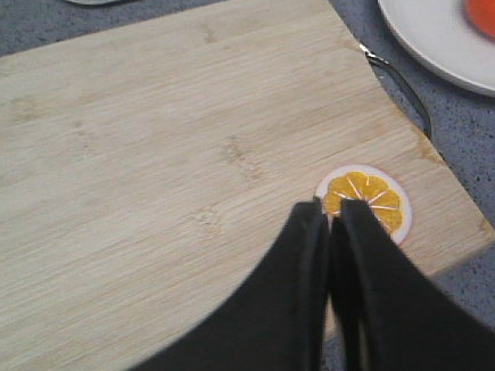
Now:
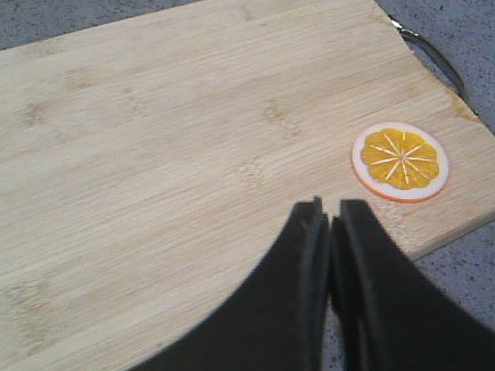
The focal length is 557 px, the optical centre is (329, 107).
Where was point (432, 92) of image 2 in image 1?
[399, 130]
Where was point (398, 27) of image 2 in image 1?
[367, 53]
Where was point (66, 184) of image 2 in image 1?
[9, 235]
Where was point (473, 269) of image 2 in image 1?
hidden
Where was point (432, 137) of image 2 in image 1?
[396, 181]
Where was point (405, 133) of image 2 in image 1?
[369, 178]
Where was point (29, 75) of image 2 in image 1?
out of view
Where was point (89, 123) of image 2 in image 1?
[35, 162]
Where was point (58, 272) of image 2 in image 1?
[1, 337]
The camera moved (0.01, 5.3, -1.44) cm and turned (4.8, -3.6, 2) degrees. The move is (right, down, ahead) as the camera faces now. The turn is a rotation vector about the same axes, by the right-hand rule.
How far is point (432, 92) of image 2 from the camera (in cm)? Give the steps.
Same point in image 1: (399, 130)
Lens distortion: small
Corrected for the turn = (399, 130) rotated by (-4.8, 3.6, -2) degrees = (437, 174)
Shift in y = 174 − 92 = 82 px
Pixels from centre = 174 − 107 = 67 px
Depth = (focal length × move down − pixels from centre × move ahead) ÷ shift = (557 × 5.3 − 67 × (-1.44)) ÷ 82 = (2952.1 − (-96.48)) ÷ 82 = 3048.58 ÷ 82 = 37.2 cm
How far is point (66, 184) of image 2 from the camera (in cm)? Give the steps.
Same point in image 1: (9, 235)
Lens distortion: small
Corrected for the turn = (9, 235) rotated by (-4.8, 3.6, -2) degrees = (53, 291)
Shift in y = 291 − 184 = 107 px
Pixels from centre = 291 − 107 = 184 px
Depth = (focal length × move down − pixels from centre × move ahead) ÷ shift = (557 × 5.3 − 184 × (-1.44)) ÷ 107 = (2952.1 − (-264.96)) ÷ 107 = 3217.06 ÷ 107 = 30.1 cm
